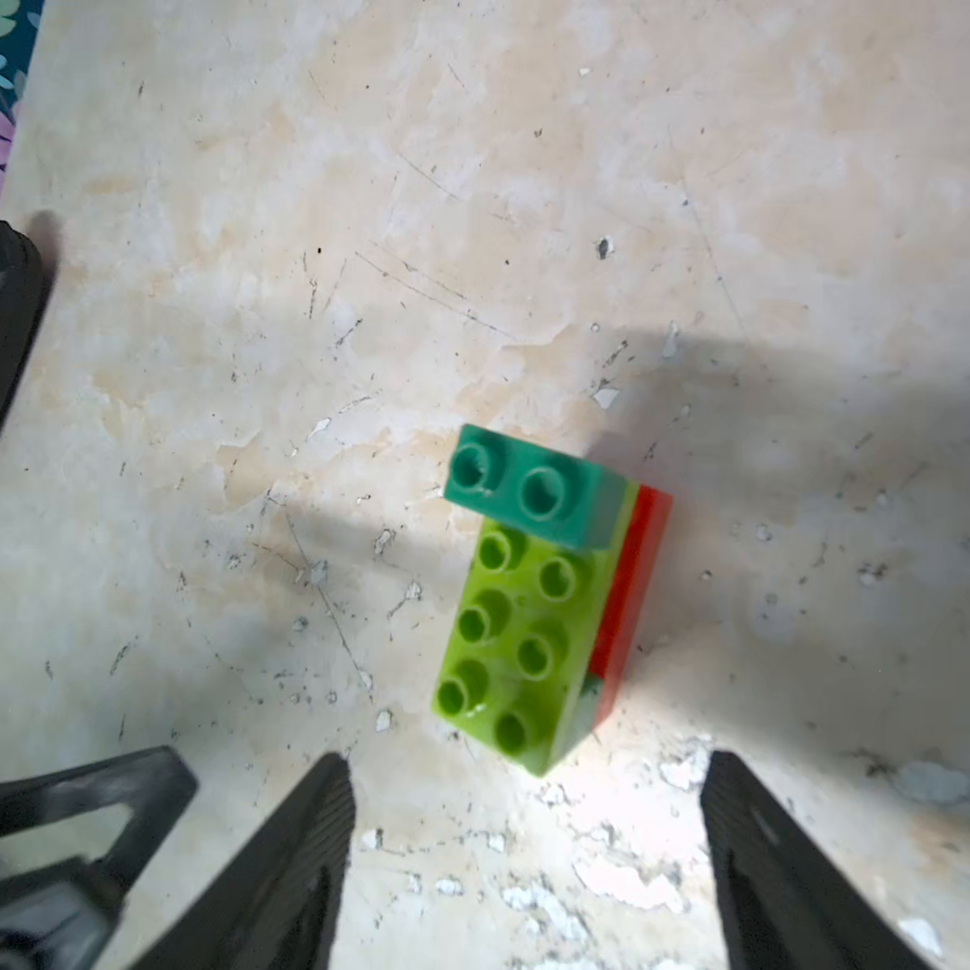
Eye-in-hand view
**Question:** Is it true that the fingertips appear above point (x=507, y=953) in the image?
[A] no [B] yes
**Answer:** B

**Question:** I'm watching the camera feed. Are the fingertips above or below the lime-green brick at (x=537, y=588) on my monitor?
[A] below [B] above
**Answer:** A

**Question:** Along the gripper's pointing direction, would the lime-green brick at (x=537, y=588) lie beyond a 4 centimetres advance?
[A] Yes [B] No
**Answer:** B

